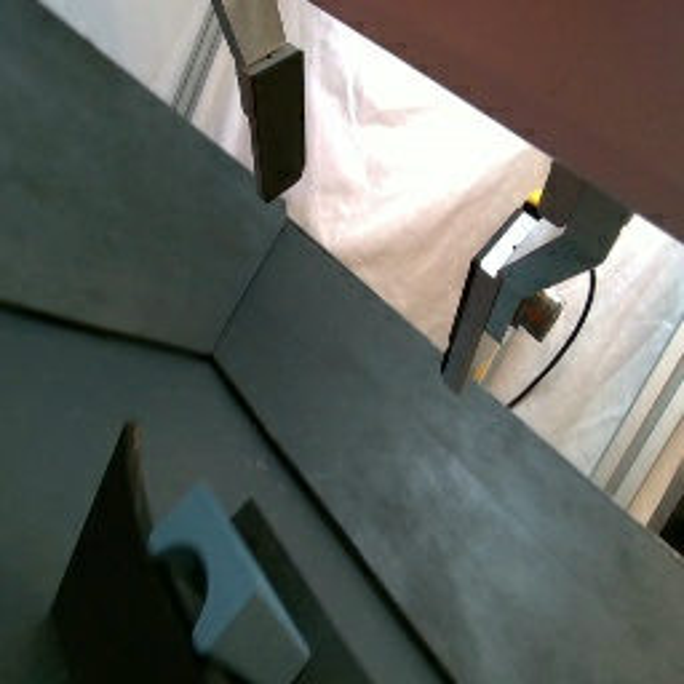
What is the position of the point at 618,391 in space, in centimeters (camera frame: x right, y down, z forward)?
(32.2, 4.0, 46.9)

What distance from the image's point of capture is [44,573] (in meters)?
0.19

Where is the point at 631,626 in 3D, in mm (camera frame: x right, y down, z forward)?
(229, 163, 319)

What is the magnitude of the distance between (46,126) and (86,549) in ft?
0.98

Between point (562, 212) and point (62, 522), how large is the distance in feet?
0.80

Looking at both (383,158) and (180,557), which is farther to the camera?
(383,158)

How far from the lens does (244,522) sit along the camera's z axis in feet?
0.82

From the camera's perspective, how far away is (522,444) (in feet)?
1.34

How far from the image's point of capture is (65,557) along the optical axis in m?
0.20

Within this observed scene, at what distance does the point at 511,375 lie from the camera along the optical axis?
21.00 inches

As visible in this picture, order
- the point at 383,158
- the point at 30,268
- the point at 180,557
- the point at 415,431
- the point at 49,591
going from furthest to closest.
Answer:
the point at 383,158 → the point at 415,431 → the point at 30,268 → the point at 49,591 → the point at 180,557

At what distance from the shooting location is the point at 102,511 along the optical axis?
0.551ft

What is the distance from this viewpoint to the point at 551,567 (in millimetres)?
342

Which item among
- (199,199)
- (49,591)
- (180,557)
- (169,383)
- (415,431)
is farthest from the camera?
(199,199)

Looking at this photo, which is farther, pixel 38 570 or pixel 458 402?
pixel 458 402

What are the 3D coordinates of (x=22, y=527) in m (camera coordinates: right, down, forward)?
(-0.149, 0.066, 0.198)

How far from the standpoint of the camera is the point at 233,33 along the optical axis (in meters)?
0.12

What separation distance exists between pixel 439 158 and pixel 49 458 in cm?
55.8

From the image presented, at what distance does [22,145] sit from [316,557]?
33.7 cm

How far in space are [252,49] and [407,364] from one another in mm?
365

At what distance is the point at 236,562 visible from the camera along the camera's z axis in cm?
13.7

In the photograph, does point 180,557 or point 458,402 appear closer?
point 180,557

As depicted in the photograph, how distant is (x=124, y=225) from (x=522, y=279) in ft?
1.28
